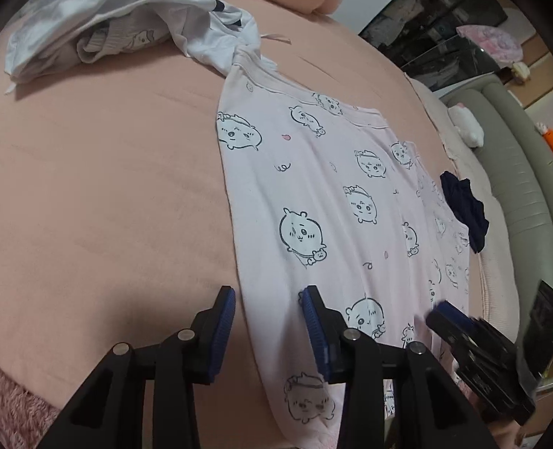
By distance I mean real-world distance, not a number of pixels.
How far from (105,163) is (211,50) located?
6.75 inches

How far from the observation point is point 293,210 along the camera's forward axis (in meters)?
0.166

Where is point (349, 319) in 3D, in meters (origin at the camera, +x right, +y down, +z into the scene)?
(0.055, 0.071, 0.151)

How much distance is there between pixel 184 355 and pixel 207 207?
93 millimetres

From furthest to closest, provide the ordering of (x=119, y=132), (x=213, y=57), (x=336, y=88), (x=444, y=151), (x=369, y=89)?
1. (x=444, y=151)
2. (x=369, y=89)
3. (x=336, y=88)
4. (x=213, y=57)
5. (x=119, y=132)

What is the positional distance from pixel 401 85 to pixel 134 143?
944mm

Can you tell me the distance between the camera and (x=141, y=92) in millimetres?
143

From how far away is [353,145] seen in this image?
246 millimetres

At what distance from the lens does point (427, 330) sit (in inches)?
7.75

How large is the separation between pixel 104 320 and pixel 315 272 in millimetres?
139

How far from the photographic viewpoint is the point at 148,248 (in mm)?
112

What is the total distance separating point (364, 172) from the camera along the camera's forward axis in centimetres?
23.4

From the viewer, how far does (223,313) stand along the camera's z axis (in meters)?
0.094

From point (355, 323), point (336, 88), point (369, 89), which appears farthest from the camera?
point (369, 89)

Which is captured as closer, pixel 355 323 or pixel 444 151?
pixel 355 323

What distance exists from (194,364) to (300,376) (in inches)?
3.35

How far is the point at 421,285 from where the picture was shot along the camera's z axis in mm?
215

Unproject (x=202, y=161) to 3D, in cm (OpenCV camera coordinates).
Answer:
(-5.1, -4.4, 14.8)

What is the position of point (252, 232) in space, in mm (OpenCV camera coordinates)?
(-15, 5, 145)

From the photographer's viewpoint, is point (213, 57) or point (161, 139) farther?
point (213, 57)

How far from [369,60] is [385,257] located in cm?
74.1

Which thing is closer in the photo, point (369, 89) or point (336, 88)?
point (336, 88)

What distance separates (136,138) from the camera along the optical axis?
129 mm
